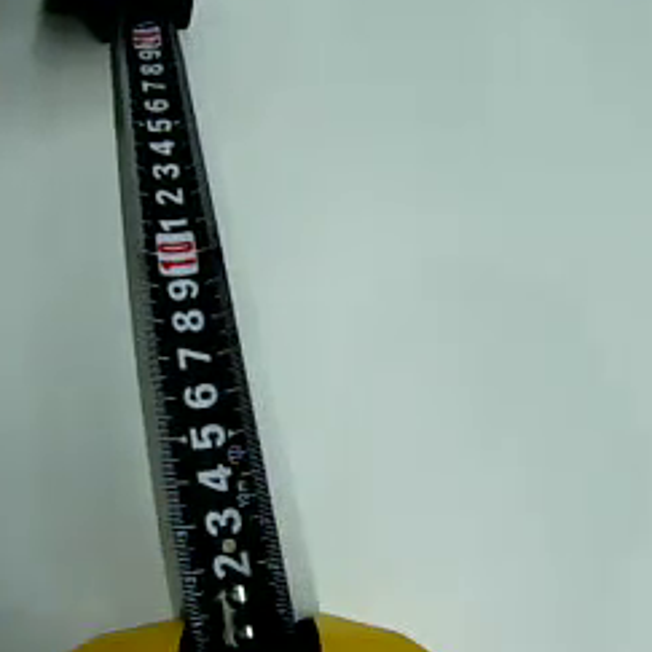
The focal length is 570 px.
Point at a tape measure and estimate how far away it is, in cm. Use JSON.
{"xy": [205, 446], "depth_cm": 12.0}
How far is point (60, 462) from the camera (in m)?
0.140
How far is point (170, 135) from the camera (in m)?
0.161
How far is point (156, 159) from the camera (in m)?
0.156
